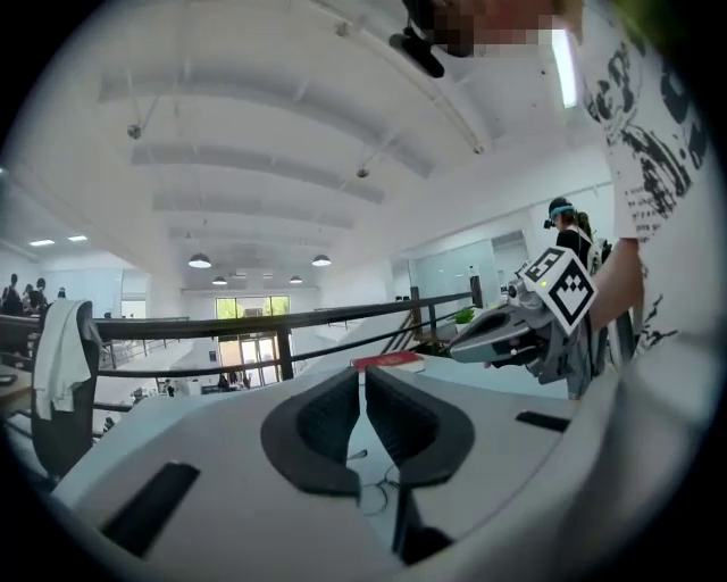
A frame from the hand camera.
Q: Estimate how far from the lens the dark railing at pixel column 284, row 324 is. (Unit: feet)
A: 2.8 feet
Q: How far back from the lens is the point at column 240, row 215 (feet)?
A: 12.3 feet
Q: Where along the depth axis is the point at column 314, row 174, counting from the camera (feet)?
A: 11.1 feet
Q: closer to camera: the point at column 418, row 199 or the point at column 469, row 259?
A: the point at column 418, row 199
